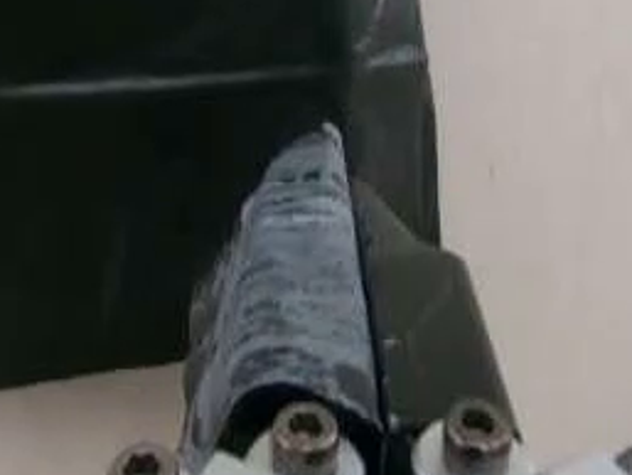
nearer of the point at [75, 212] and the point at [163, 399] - the point at [75, 212]
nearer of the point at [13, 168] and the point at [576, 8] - the point at [13, 168]
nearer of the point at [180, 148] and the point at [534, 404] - the point at [180, 148]
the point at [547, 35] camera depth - 23.0 in
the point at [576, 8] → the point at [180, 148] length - 12.6 in
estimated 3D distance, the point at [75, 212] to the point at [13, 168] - 1.4 in
